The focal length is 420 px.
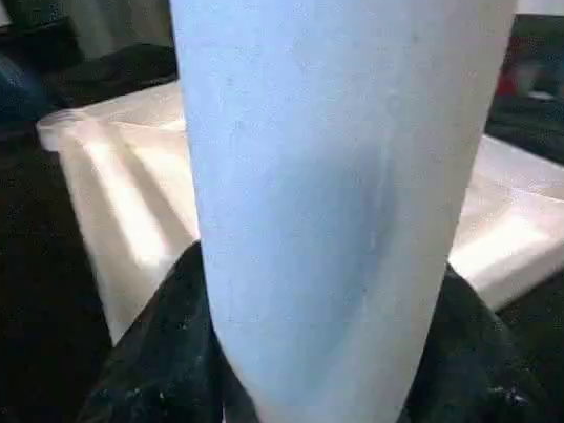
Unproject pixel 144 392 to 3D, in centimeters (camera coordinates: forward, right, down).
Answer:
(6.0, -2.0, 2.7)

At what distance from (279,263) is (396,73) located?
1.19 inches

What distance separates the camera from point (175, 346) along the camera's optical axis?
0.07 meters

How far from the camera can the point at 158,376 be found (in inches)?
2.44

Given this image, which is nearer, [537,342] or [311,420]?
[311,420]

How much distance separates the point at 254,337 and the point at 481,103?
0.05 metres

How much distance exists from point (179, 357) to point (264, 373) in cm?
1.5

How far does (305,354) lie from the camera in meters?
0.07

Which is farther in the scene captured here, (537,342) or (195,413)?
(537,342)

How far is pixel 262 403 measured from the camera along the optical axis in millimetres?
74

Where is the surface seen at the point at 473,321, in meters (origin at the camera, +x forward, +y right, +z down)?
(0.073, 0.034, 0.020)

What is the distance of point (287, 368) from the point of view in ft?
0.23

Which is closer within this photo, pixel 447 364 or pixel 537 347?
pixel 447 364

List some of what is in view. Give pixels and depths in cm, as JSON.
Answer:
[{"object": "leg", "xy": [329, 178], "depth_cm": 5.5}]

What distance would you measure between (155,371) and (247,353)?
16 millimetres

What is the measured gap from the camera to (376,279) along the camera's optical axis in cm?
6.1

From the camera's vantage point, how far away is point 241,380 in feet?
0.24

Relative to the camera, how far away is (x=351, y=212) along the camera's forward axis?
0.185 ft
